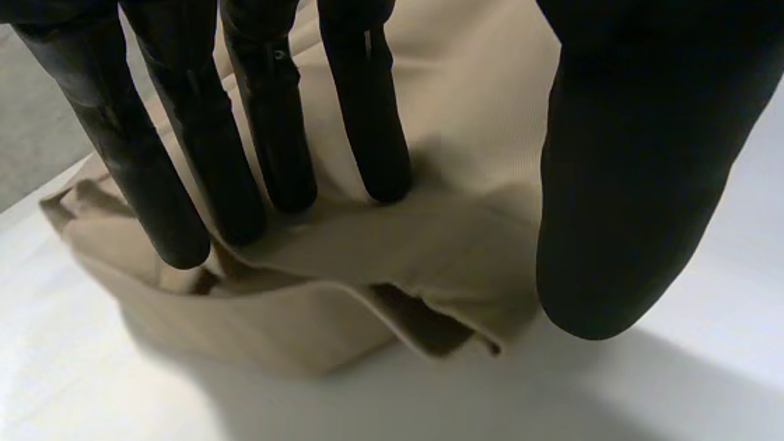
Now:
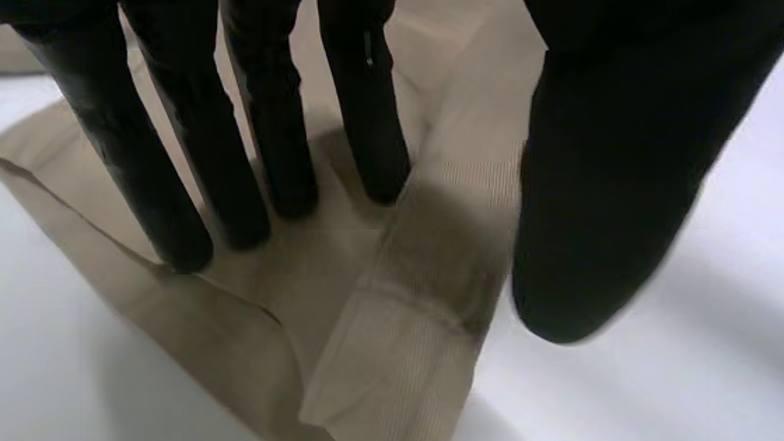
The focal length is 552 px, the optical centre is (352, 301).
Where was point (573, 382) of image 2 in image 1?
out of view
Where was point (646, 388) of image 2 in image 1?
out of view
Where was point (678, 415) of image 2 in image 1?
out of view
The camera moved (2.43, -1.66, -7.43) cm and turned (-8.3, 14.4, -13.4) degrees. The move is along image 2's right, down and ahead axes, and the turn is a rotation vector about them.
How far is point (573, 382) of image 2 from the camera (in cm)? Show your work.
Match in image 1: out of view, so can't triangulate
Depth ≈ 19.1 cm
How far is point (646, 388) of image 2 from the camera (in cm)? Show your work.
Match in image 1: out of view, so can't triangulate
Depth ≈ 19.0 cm
